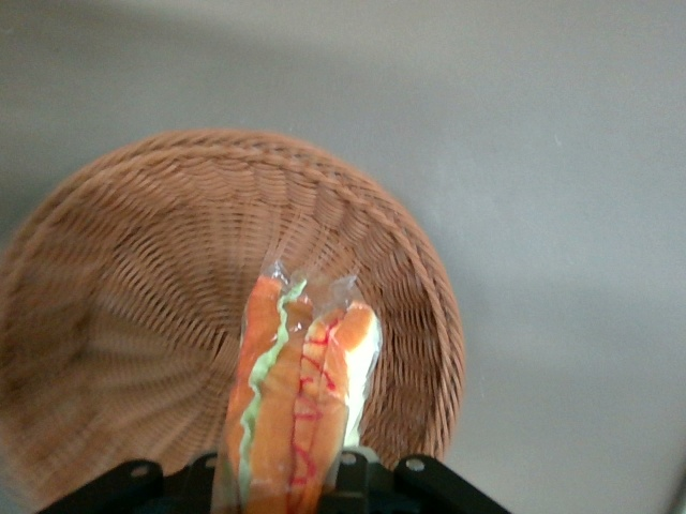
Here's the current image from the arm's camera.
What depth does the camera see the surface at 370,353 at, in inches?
I'd say 5.5 inches.
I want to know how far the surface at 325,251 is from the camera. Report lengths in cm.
Approximately 28.2 centimetres.
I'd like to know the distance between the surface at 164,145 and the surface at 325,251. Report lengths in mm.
Just about 116 millimetres.
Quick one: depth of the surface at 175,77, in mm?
That's 275 millimetres.
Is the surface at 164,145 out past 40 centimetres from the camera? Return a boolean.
false
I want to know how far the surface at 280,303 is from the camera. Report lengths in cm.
Depth: 14.2 centimetres.
